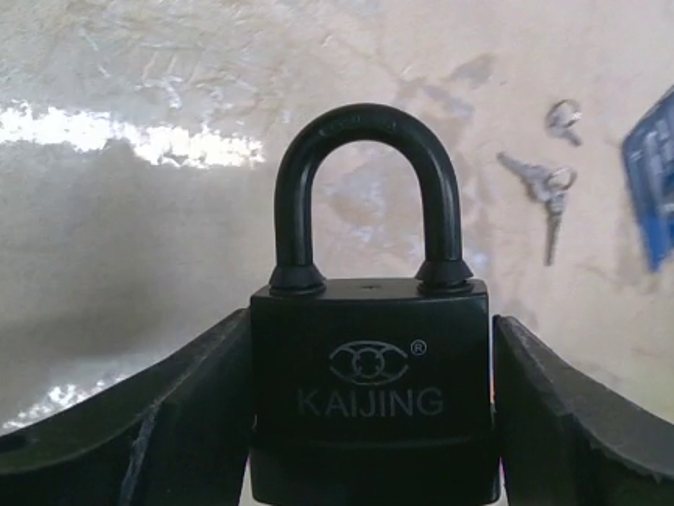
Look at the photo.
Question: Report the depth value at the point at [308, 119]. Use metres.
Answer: 0.220 metres

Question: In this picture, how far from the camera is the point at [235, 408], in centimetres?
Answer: 12.3 centimetres

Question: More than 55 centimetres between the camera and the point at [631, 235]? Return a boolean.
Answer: false

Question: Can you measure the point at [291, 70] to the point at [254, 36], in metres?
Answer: 0.018 metres

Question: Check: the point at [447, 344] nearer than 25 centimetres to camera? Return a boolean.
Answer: true

